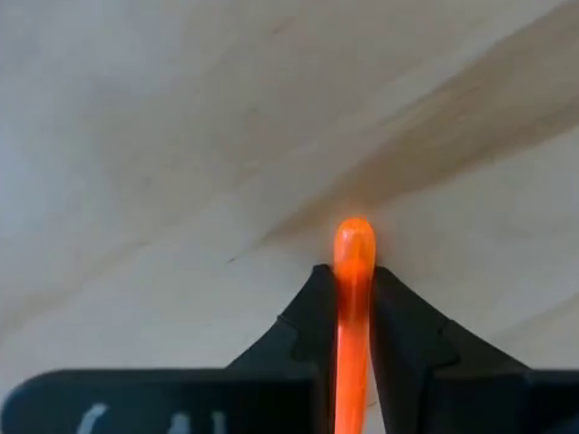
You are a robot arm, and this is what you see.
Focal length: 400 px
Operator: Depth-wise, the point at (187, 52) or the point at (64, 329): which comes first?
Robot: the point at (187, 52)
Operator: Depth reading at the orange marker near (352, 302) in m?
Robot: 0.105 metres
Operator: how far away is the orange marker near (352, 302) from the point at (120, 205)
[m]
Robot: 0.064 metres
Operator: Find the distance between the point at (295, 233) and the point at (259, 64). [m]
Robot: 0.042 metres
